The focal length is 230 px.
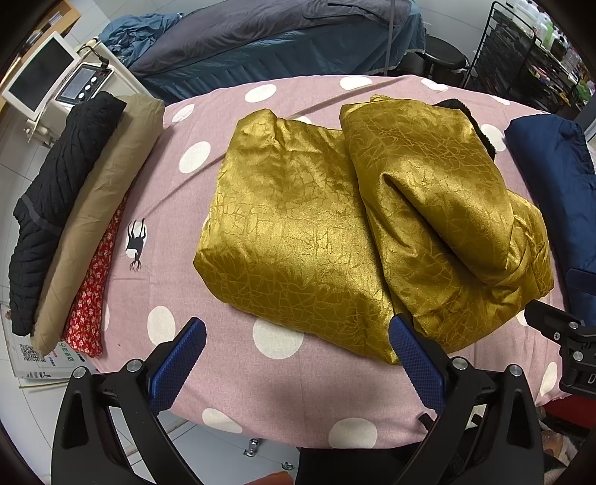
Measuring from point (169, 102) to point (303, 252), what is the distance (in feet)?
5.04

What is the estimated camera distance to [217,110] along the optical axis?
413mm

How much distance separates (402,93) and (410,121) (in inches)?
10.70

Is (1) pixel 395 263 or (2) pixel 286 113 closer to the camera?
(1) pixel 395 263

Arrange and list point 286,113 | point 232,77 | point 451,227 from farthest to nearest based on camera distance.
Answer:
1. point 232,77
2. point 286,113
3. point 451,227

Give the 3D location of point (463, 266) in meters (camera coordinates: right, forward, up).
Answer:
(0.136, 0.151, -0.012)

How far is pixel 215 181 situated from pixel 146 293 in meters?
0.23

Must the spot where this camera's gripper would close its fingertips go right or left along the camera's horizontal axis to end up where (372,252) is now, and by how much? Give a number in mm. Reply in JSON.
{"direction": "right", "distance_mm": 63}

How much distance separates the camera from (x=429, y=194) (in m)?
0.13

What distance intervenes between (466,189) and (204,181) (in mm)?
380

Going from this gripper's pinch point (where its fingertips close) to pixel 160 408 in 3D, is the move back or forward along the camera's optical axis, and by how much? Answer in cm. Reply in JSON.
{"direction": "back", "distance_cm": 7.1}

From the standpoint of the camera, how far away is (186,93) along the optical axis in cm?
100.1

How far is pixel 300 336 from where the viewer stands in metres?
0.27

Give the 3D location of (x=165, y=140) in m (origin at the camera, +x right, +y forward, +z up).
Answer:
(-0.305, 0.425, 0.260)

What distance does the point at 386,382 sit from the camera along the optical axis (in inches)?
9.00

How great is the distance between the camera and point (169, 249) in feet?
1.15

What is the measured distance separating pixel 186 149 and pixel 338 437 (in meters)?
0.56

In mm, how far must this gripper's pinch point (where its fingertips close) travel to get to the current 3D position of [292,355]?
167

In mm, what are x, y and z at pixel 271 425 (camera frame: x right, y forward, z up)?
(-36, 250, -237)

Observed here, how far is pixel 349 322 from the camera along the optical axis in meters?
0.20

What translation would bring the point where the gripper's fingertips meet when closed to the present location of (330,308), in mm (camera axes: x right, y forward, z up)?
(30, 71, -16)

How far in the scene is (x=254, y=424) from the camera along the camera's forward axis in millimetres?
255

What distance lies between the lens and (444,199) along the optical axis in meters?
0.13

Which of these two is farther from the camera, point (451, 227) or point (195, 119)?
point (195, 119)

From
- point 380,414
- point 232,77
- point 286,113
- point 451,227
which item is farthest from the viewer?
point 232,77

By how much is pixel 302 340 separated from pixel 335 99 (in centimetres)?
41.2

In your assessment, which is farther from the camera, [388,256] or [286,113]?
[286,113]
